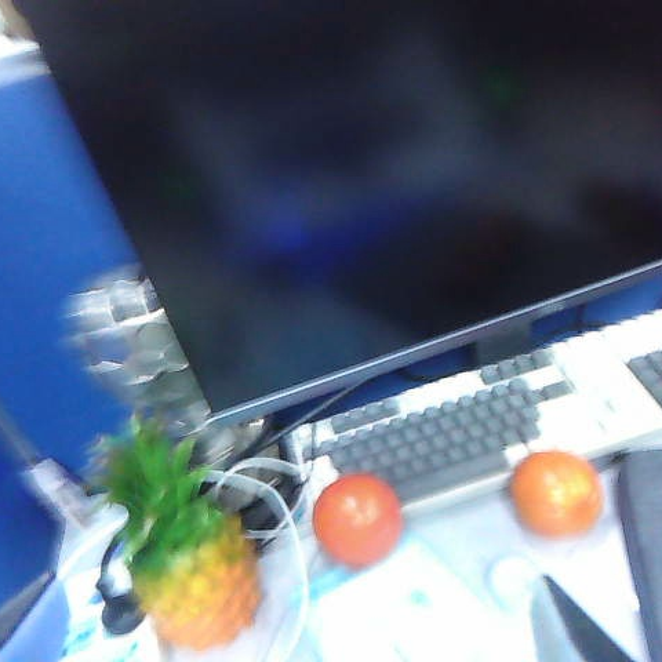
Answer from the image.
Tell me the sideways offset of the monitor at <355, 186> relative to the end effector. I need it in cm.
Right by 0.5 cm.
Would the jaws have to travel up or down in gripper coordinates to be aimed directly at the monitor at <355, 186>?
Down.
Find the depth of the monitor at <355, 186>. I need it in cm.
43.4 cm.
